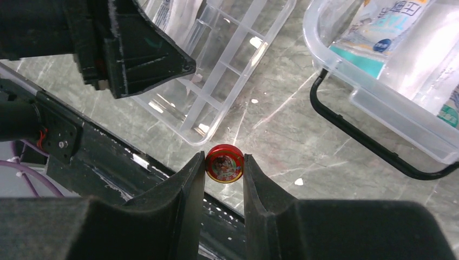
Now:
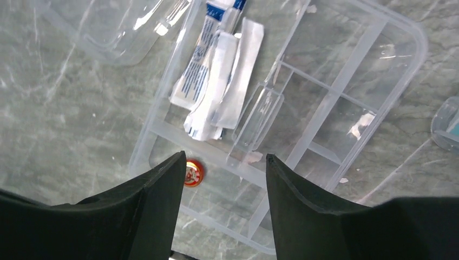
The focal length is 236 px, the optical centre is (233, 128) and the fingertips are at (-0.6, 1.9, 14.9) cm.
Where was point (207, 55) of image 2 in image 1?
[171, 1]
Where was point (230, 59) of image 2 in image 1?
[183, 4]
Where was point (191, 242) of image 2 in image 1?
[150, 143]
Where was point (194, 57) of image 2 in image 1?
[163, 2]
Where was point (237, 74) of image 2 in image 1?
[186, 14]
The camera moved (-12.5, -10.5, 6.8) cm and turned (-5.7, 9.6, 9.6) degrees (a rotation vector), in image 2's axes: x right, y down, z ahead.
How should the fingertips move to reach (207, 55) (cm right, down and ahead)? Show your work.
Match in image 1: (171, 1)
Lens distortion: small
Without the rotation = (171, 1) rotated by (5.7, -9.6, -9.6) degrees = (95, -24)
Parallax in x = 95 − 207 = -112 px
Pixels from centre = 95 − 233 = -138 px
Depth = (focal length × move right − pixels from centre × move ahead) ÷ parallax = (236 × (-12.5) − (-138) × 6.8) ÷ (-112) = (-2950 − (-938.4)) ÷ (-112) = -2011.6 ÷ (-112) = 18.0 cm
Right of the camera = (x − centre x) × depth ÷ focal length = (207 − 233) × 18.0 ÷ 236 = -2.0 cm
Down from the camera = (y − centre y) × depth ÷ focal length = (55 − 128) × 18.0 ÷ 236 = -5.6 cm
From the fingertips = (right, down, depth) − fingertips = (-2.0, -5.6, 18.0) − (-0.6, 1.9, 14.9) = (-1.4, -7.5, 3.1) cm
Would closing now pinch that exact spot? no
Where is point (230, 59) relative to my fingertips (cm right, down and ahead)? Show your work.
Match in image 1: (183, 4)
Lens distortion: small
Without the rotation = (183, 4) rotated by (5.7, -9.6, -9.6) degrees = (110, -22)
Parallax in x = 110 − 230 = -120 px
Pixels from centre = 110 − 233 = -123 px
Depth = (focal length × move right − pixels from centre × move ahead) ÷ parallax = (236 × (-12.5) − (-123) × 6.8) ÷ (-120) = (-2950 − (-836.4)) ÷ (-120) = -2113.6 ÷ (-120) = 17.6 cm
Right of the camera = (x − centre x) × depth ÷ focal length = (230 − 233) × 17.6 ÷ 236 = -0.2 cm
Down from the camera = (y − centre y) × depth ÷ focal length = (59 − 128) × 17.6 ÷ 236 = -5.1 cm
From the fingertips = (right, down, depth) − fingertips = (-0.2, -5.1, 17.6) − (-0.6, 1.9, 14.9) = (0.4, -7.0, 2.7) cm
Would closing now pinch that exact spot? no
